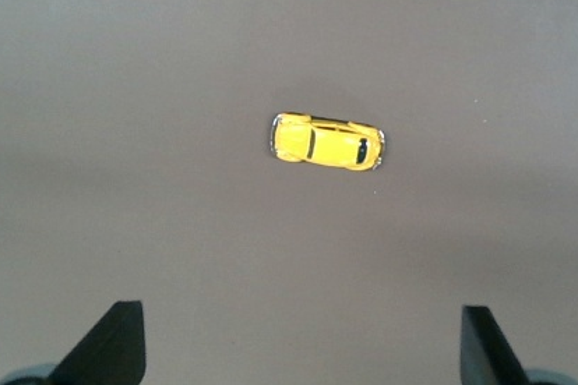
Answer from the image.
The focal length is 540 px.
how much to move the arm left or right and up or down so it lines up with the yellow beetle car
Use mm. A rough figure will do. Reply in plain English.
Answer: Shift 23 millimetres to the left and 1 millimetre up.
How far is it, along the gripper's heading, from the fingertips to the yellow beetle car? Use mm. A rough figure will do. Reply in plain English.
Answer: Approximately 361 millimetres.
